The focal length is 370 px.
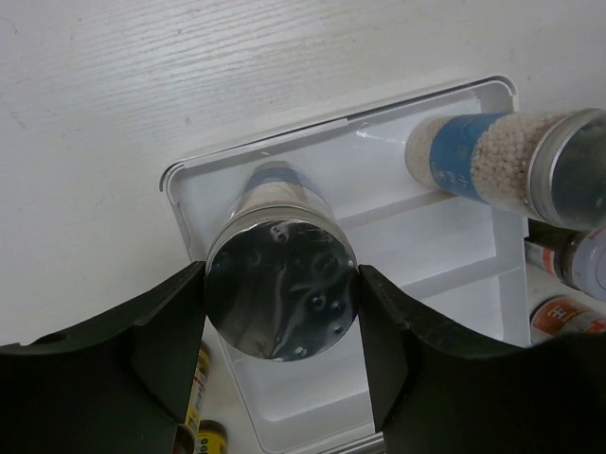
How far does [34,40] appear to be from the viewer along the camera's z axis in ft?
0.84

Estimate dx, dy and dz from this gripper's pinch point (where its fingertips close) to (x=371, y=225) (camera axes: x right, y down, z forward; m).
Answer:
(0.071, -0.021, 0.174)

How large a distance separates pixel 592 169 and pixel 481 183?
2.24 inches

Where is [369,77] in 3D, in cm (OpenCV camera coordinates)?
(5.9, -12.3, 29.6)

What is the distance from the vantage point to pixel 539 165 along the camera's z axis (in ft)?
0.58

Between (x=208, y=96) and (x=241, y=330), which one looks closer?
(x=241, y=330)

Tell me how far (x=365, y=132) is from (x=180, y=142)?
0.484ft

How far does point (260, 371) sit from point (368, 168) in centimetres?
20.8

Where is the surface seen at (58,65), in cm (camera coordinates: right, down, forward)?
(-16.9, -11.8, 26.2)

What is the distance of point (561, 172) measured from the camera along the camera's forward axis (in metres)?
0.17

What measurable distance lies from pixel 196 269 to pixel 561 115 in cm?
18.6

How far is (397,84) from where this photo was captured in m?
0.30

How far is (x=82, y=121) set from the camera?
0.897 feet

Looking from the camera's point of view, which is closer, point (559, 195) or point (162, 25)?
point (559, 195)

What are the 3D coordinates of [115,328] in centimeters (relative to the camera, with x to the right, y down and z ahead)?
(-4.0, 2.2, 8.2)

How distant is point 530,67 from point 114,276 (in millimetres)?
393

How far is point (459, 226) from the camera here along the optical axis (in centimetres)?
33.7

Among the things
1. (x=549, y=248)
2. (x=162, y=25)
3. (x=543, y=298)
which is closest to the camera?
(x=162, y=25)

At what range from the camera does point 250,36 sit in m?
0.28

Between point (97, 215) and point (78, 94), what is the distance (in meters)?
0.09

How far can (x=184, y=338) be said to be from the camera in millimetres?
116

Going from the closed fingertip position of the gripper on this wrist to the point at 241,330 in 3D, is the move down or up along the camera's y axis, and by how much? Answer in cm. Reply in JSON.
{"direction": "down", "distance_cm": 1.8}

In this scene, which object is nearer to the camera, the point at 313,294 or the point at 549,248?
the point at 313,294

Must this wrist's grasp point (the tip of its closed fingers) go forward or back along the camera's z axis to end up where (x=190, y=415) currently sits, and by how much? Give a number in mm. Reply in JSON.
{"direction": "forward", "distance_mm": 100}

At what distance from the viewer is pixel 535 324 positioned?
0.38 m

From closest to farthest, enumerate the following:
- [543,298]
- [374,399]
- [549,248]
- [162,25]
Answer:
[374,399] → [162,25] → [549,248] → [543,298]

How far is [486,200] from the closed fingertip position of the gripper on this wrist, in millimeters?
147
